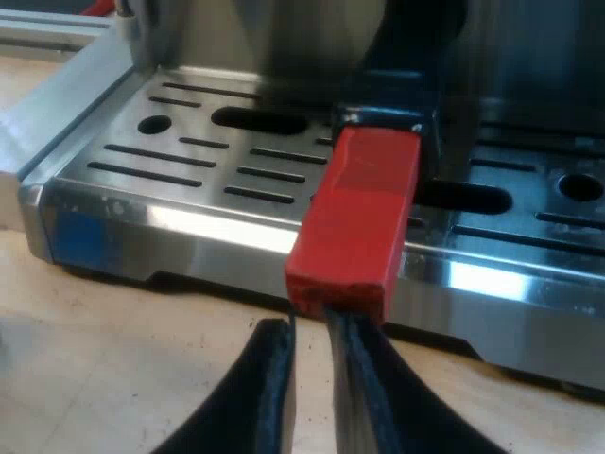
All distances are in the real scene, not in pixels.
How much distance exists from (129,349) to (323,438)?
0.358ft

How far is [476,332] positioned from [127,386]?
0.162 m

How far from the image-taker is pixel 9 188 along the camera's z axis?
0.325 meters

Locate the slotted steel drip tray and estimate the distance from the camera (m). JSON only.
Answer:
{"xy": [189, 161], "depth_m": 0.304}

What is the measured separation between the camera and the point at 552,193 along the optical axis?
0.847 ft

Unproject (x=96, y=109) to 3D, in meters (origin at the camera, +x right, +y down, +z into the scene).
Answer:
(-0.131, -0.078, 0.355)

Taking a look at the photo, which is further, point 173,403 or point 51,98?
point 51,98

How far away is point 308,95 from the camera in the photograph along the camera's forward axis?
1.093ft

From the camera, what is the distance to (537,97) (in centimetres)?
29.8

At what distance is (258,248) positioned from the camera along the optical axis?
0.259 meters

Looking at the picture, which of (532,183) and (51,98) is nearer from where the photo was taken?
(532,183)

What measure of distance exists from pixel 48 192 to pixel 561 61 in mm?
262

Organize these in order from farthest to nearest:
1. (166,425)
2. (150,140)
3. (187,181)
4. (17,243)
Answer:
(17,243)
(150,140)
(187,181)
(166,425)

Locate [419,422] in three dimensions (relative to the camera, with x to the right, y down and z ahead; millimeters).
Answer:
(14, 24, 75)

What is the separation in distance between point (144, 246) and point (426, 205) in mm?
136

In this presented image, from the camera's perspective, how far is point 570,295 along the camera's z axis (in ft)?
0.724

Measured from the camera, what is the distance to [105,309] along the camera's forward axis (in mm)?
310

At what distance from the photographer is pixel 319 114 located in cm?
32.0
